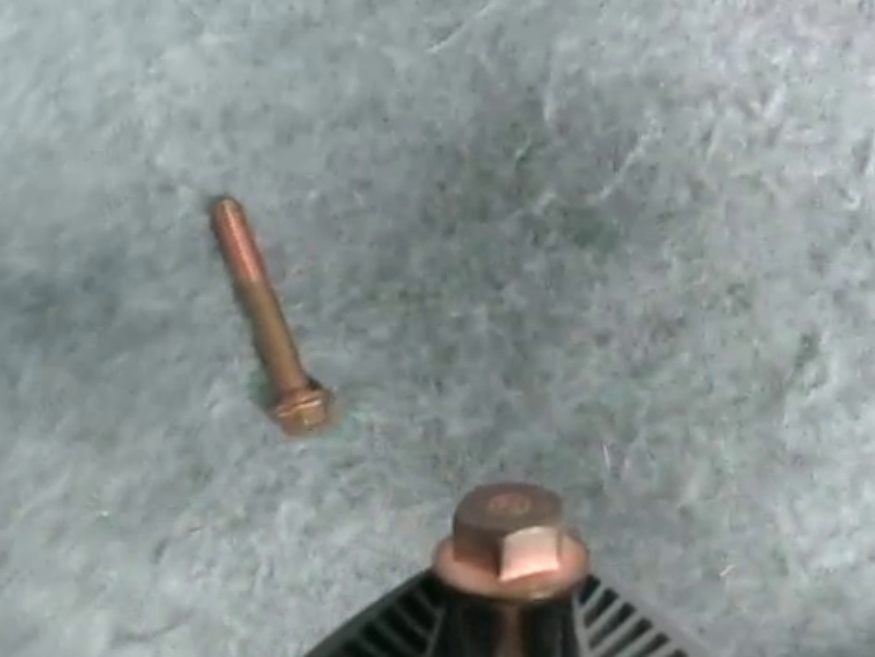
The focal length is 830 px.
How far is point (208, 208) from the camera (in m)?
0.264
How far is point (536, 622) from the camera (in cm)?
11.5
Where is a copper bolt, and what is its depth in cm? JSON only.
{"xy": [301, 409], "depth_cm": 25.5}
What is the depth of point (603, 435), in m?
0.272
